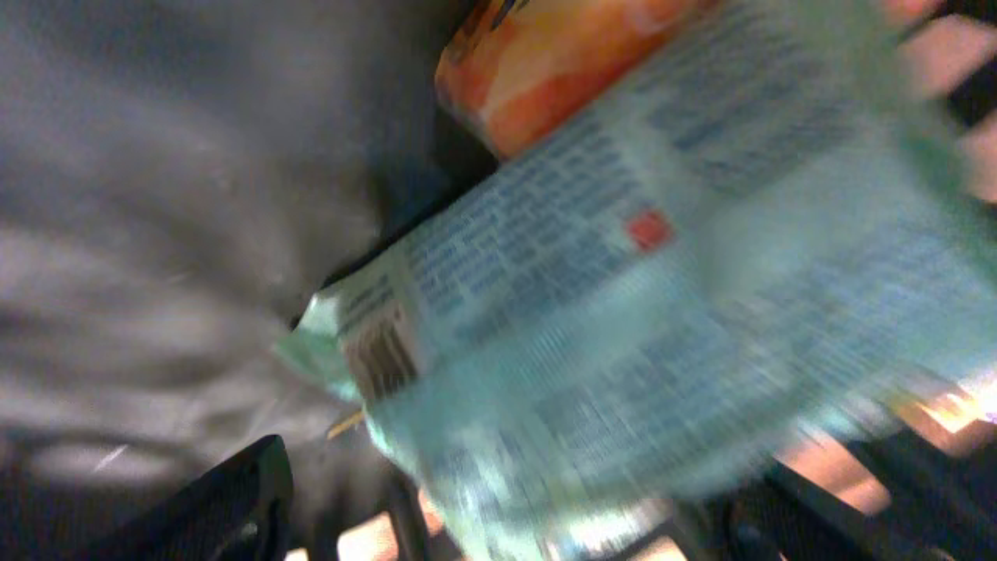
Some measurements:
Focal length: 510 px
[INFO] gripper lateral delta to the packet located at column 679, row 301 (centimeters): right: 2.6
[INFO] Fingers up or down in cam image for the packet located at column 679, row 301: up
